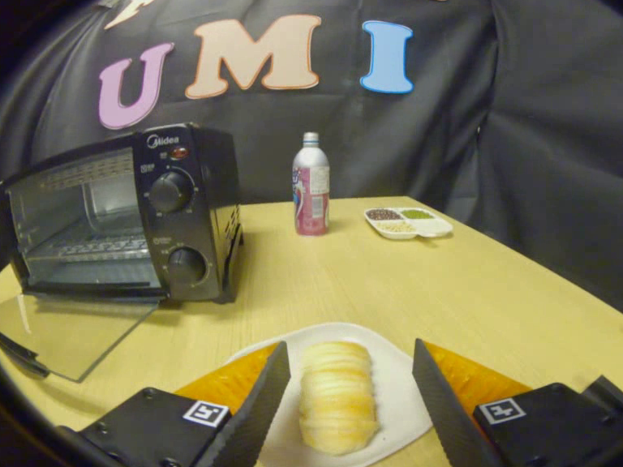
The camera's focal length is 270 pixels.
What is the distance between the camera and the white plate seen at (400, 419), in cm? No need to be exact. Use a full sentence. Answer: Seen from the camera, the white plate seen at (400, 419) lies at a depth of 12 centimetres.
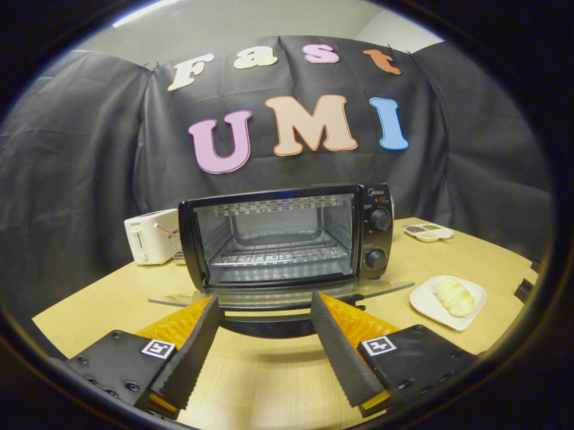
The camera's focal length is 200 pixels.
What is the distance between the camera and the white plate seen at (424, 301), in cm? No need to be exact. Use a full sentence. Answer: Seen from the camera, the white plate seen at (424, 301) lies at a depth of 23 centimetres.
